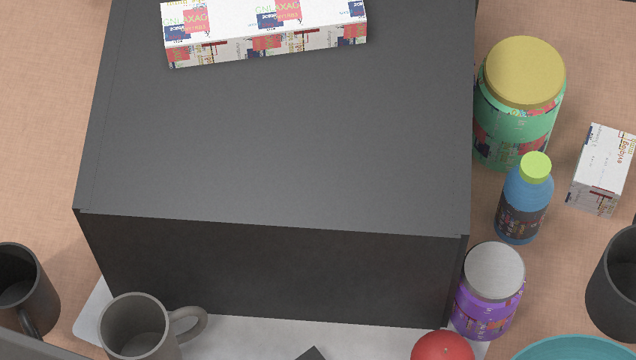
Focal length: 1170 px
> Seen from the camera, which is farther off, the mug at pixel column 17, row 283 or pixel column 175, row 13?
mug at pixel column 17, row 283
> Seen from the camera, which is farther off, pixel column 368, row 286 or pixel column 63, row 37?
pixel column 63, row 37
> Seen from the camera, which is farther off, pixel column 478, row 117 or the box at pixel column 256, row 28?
pixel column 478, row 117
